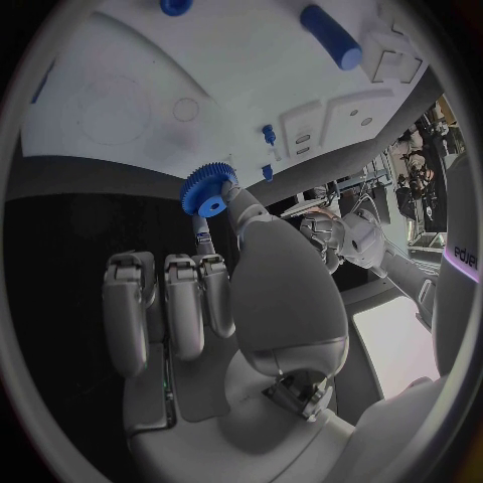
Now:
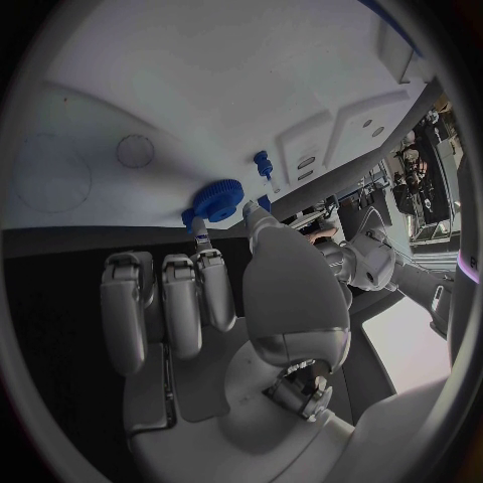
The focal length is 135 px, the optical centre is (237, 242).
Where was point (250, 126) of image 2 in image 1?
[261, 106]
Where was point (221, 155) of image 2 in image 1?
[240, 123]
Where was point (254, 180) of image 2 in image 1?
[260, 148]
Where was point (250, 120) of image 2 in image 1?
[262, 102]
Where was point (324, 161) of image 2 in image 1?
[320, 142]
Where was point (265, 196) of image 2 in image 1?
[268, 166]
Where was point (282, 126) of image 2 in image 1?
[284, 108]
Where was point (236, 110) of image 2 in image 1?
[254, 94]
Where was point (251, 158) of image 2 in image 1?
[260, 129]
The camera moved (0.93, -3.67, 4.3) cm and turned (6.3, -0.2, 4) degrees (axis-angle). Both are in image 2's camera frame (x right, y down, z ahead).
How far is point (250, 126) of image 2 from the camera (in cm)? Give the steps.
Match in image 1: (261, 106)
Lens distortion: too large to triangulate
Depth by eye ≈ 8.2 cm
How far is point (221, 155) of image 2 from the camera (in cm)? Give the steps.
Match in image 1: (240, 123)
Lens distortion: too large to triangulate
Depth by eye ≈ 10.0 cm
